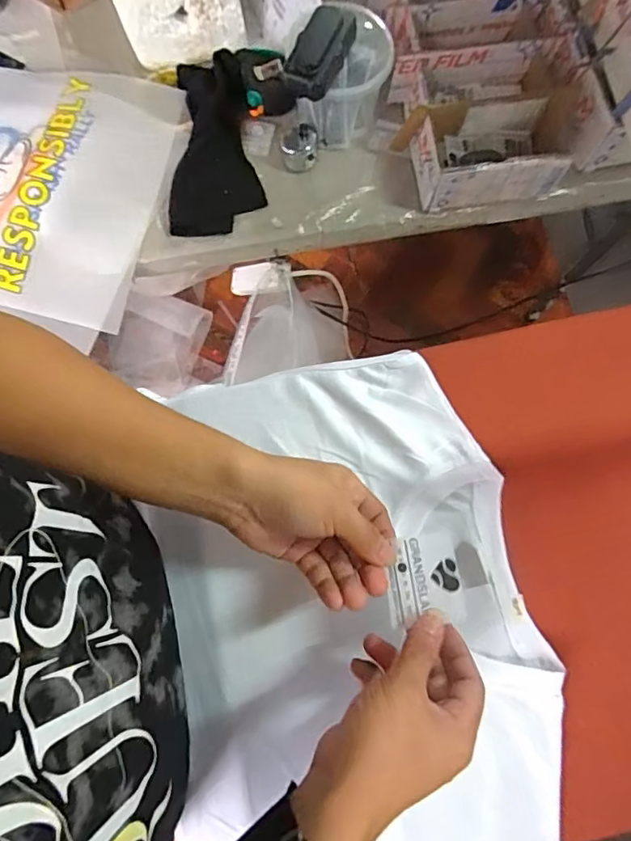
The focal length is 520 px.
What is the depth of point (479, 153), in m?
0.564
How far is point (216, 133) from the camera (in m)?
0.613
